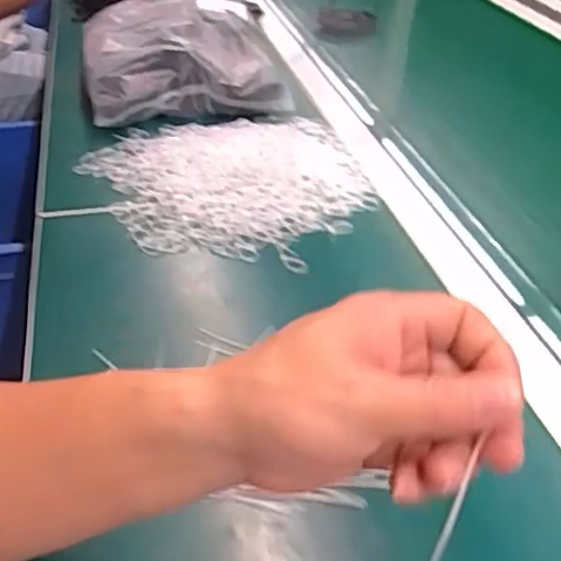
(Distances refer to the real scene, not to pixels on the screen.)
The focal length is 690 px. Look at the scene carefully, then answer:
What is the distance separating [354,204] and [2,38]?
0.93 meters

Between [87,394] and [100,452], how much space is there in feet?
0.09

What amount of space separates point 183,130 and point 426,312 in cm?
54.6

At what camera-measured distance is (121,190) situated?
2.278 feet

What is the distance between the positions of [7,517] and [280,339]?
0.15 meters

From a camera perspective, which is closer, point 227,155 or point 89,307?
point 89,307

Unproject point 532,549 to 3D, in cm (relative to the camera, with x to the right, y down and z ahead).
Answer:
(13.1, 14.4, 41.6)

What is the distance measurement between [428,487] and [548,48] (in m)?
1.01

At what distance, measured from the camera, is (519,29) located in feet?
4.03

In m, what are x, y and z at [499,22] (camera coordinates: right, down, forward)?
(0.371, -0.455, 1.267)

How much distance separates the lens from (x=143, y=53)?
0.81 meters

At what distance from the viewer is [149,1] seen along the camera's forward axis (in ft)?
3.23

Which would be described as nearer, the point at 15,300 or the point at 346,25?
the point at 15,300

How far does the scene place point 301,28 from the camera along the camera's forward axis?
1.17m

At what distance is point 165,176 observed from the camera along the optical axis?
0.70 metres

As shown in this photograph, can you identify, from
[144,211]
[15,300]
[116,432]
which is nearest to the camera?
[116,432]

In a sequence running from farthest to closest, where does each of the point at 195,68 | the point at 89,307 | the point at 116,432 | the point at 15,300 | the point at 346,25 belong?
the point at 346,25 → the point at 15,300 → the point at 195,68 → the point at 89,307 → the point at 116,432

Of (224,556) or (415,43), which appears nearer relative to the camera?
(224,556)

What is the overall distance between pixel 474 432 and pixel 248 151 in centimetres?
50.0

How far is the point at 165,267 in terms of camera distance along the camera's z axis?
23.89 inches

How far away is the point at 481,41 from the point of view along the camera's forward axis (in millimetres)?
1237

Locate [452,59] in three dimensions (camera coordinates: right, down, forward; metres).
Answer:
(0.288, -0.389, 1.247)

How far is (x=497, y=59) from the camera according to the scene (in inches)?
46.09
